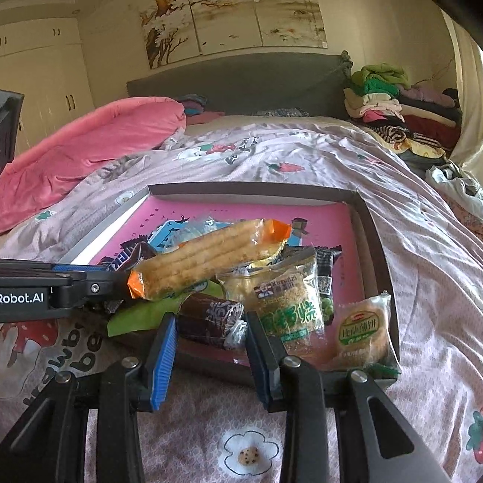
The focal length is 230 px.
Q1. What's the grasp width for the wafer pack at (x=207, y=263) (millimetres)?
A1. Maybe 25 mm.

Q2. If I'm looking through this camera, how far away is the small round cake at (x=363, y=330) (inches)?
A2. 4.0 in, roughly.

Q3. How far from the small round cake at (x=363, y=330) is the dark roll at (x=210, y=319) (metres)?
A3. I'd say 0.085 m.

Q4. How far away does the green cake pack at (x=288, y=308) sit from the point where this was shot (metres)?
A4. The depth is 0.115 m.

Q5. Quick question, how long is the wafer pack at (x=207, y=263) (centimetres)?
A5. Looks like 10.0 cm.

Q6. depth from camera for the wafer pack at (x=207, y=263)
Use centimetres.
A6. Looks like 12.5 cm.

